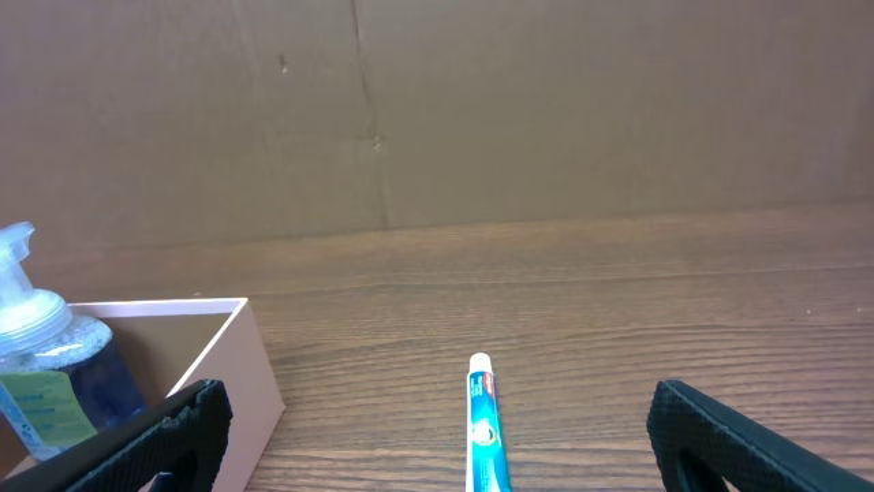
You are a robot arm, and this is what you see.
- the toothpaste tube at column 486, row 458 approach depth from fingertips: 0.122 meters
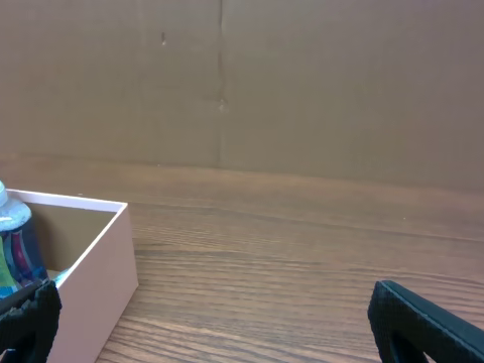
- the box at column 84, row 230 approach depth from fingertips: 0.213 meters
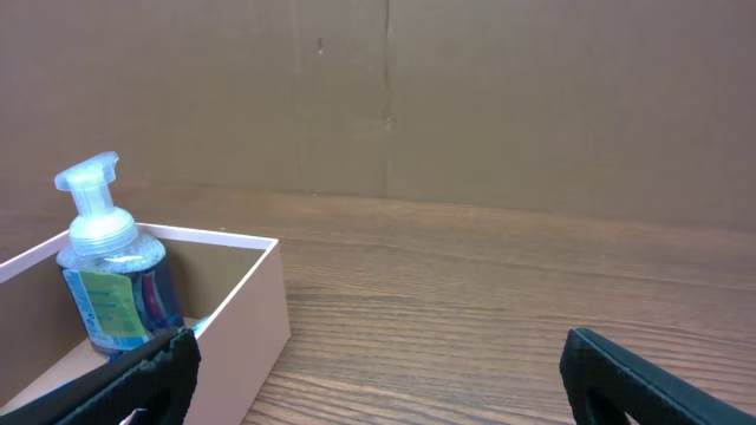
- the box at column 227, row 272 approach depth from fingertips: 0.213 meters
